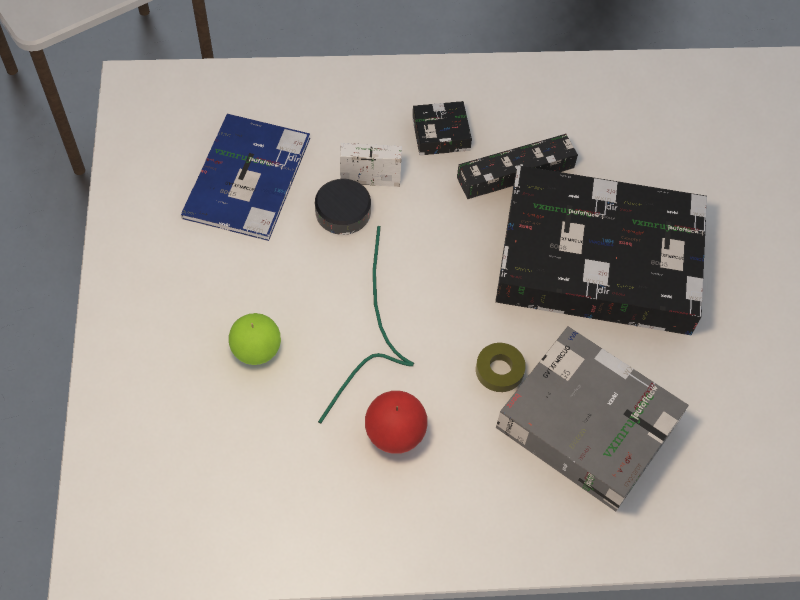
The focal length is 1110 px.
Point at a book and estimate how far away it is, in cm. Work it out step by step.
Position in the image: (246, 177)
Edge pixels: (205, 160), (287, 192)
Apparent span = √((287 - 205)² + (192 - 160)²) = 88 px
Actual span ≈ 14.2 cm
Distance from the camera = focal length × actual span / apparent span = 1110 × 14.2 / 88 = 179.1 cm
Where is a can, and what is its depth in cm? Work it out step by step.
Position in the image: (343, 206)
Edge pixels: (315, 207), (370, 207)
Apparent span = 370 - 315 = 55 px
Actual span ≈ 8.2 cm
Distance from the camera = focal length × actual span / apparent span = 1110 × 8.2 / 55 = 165.5 cm
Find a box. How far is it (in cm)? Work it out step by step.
Position in the image: (371, 164)
Edge pixels: (340, 163), (400, 166)
Apparent span = √((400 - 340)² + (166 - 163)²) = 60 px
Actual span ≈ 9.1 cm
Distance from the camera = focal length × actual span / apparent span = 1110 × 9.1 / 60 = 168.3 cm
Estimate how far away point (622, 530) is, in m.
1.46
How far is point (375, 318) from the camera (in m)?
1.61
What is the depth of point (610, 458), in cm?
144.8
